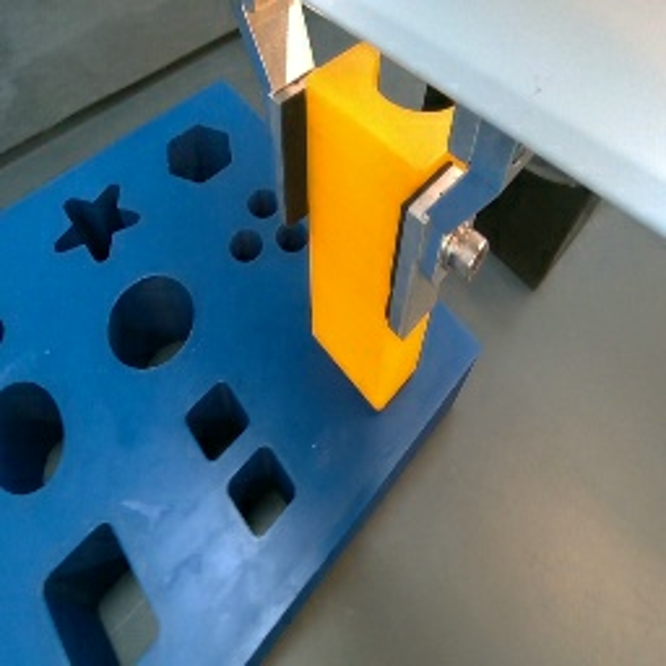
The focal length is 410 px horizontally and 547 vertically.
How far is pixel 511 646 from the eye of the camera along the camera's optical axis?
0.197m

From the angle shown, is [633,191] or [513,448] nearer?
[633,191]

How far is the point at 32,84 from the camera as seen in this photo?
1.042ft

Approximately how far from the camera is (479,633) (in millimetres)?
198

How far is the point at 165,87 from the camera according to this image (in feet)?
1.196

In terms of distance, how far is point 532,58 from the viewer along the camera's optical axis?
65 millimetres

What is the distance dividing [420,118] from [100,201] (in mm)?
204

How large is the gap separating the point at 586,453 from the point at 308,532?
0.177m

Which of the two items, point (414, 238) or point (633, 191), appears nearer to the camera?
point (633, 191)

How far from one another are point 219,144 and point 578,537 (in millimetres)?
281

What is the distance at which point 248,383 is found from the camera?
19.4 centimetres

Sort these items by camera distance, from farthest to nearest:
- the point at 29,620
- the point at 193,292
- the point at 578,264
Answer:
the point at 578,264
the point at 193,292
the point at 29,620

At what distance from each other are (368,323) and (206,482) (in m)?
0.086

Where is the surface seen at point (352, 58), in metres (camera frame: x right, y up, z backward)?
(0.009, 0.068, -0.132)

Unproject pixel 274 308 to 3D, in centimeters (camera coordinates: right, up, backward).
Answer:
(-2.6, 1.1, -21.2)

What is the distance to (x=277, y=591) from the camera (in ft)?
0.518

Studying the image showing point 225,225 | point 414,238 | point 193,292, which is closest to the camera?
point 414,238

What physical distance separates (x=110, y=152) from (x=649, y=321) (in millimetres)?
370

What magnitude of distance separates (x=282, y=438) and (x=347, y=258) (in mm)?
72

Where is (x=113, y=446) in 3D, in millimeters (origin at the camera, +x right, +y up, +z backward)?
(-94, -36, -178)

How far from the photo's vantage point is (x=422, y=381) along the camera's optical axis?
0.198 metres

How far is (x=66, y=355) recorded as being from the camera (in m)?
0.196
